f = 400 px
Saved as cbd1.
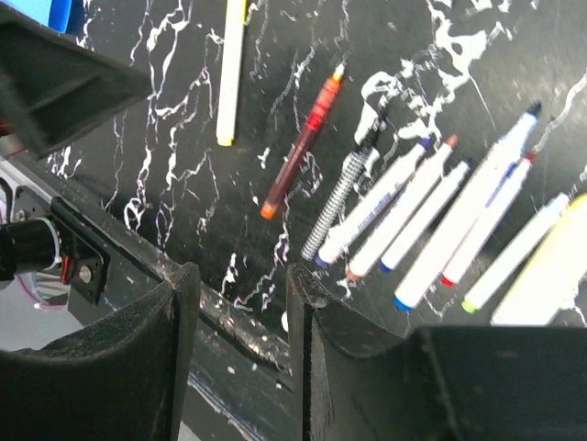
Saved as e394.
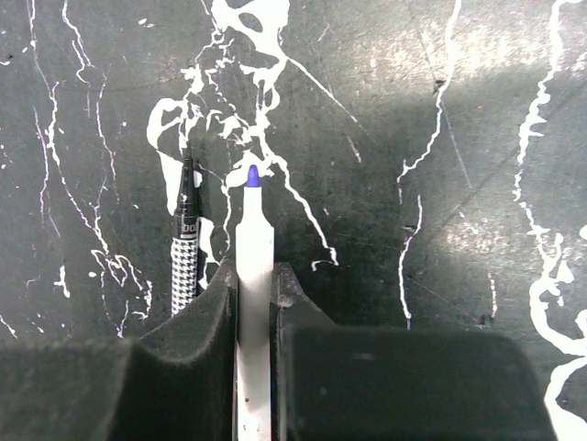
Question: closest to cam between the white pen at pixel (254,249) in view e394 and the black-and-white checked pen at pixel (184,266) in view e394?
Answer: The white pen

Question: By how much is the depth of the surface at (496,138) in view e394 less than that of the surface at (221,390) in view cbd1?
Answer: 24.8 centimeters

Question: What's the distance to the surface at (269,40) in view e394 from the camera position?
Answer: Approximately 13.3 centimeters

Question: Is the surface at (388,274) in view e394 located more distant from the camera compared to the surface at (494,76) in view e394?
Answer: Yes

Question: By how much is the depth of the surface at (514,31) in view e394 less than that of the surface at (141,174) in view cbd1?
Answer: 26.9 centimeters

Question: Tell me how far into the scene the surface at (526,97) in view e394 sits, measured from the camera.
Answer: Approximately 11.7 centimeters

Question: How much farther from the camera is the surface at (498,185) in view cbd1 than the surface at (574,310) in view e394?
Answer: 9.9 centimeters

